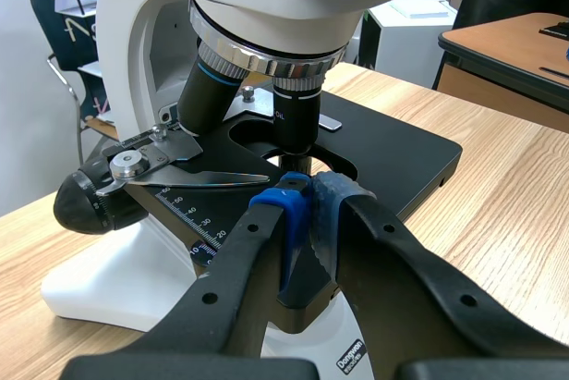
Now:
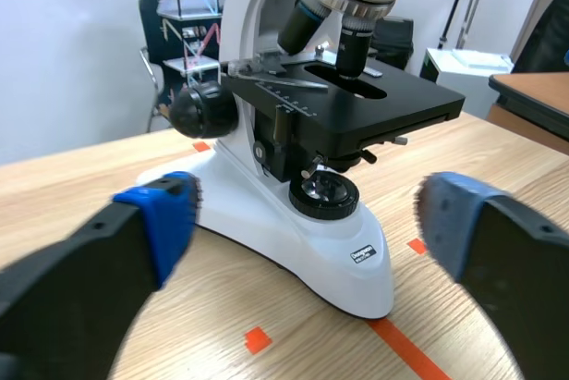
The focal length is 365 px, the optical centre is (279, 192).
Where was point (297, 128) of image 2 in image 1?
hidden
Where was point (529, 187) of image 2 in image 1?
[510, 175]
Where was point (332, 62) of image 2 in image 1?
[270, 113]
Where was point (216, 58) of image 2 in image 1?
hidden
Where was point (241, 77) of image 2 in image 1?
[135, 183]
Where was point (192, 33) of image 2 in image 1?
hidden
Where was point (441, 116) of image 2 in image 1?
[436, 186]
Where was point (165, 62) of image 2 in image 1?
[81, 68]
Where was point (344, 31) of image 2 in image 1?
[278, 94]
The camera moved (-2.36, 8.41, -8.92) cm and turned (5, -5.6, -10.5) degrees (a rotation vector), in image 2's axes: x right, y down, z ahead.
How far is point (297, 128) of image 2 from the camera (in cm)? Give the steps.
Match in image 1: hidden, so can't triangulate
Estimated depth ≈ 23.1 cm
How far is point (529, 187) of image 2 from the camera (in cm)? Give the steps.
Match in image 1: (510, 175)
Lens distortion: small
Without the rotation = (510, 175) rotated by (-5, 5.6, 10.5) degrees = (561, 256)
Shift in y = 256 − 187 = 69 px
Pixels from centre = 256 − 192 = 64 px
Depth = (focal length × move down − pixels from centre × move ahead) ÷ shift = (365 × 8.41 − 64 × (-8.92)) ÷ 69 = (3069.65 − (-570.88)) ÷ 69 = 3640.53 ÷ 69 = 52.8 cm
